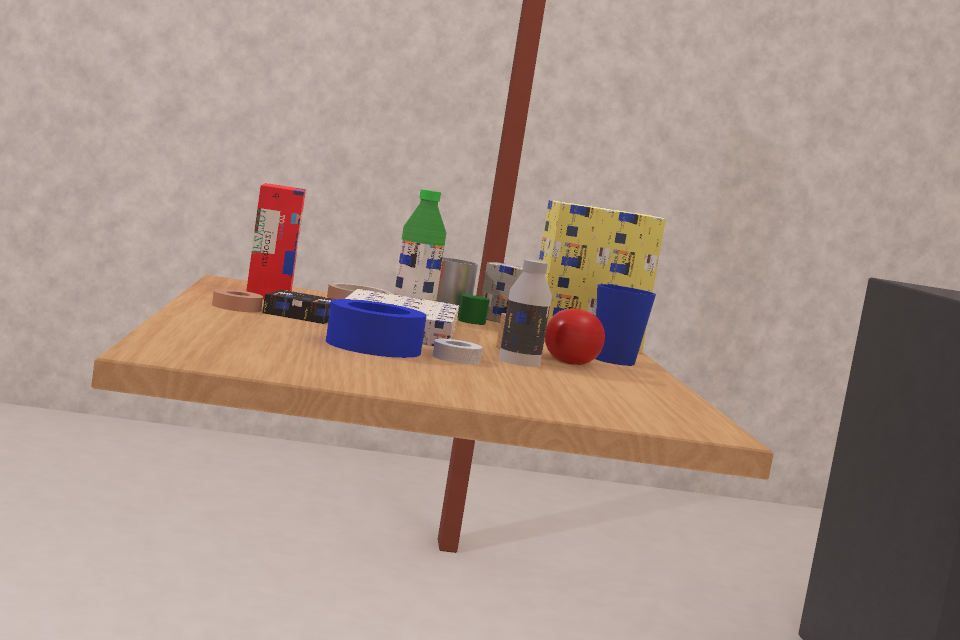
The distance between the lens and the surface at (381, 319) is 143 cm.
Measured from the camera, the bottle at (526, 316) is 152 cm away.
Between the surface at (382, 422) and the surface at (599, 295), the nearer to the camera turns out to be the surface at (382, 422).
